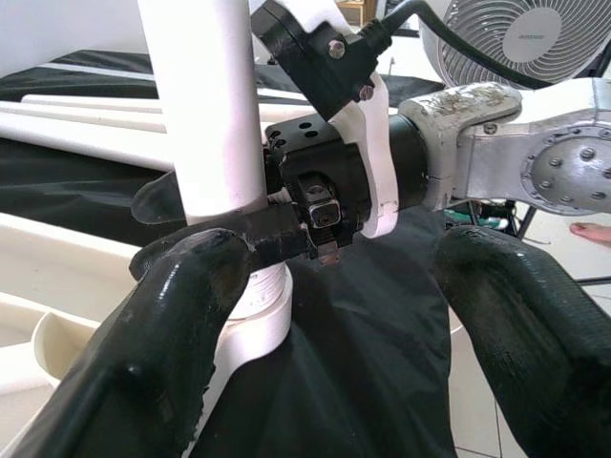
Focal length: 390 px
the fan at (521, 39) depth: 471 mm
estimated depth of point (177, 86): 133 mm
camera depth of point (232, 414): 207 mm
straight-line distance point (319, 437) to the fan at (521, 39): 511 mm
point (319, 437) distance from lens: 195 mm
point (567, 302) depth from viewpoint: 63 mm
